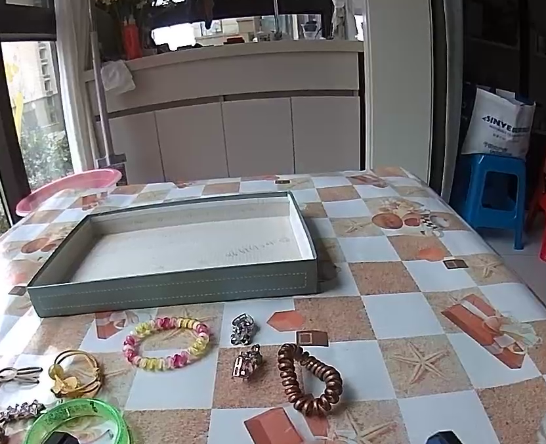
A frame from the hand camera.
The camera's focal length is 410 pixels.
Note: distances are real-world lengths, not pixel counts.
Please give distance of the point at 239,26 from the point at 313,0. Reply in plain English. That's roughly 42 centimeters.
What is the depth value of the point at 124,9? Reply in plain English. Maybe 163 centimeters.
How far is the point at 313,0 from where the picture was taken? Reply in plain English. Looks like 196 centimeters.
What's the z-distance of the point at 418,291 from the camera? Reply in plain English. About 37 centimeters from the camera.
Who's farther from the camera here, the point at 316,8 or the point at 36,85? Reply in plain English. It would be the point at 316,8.
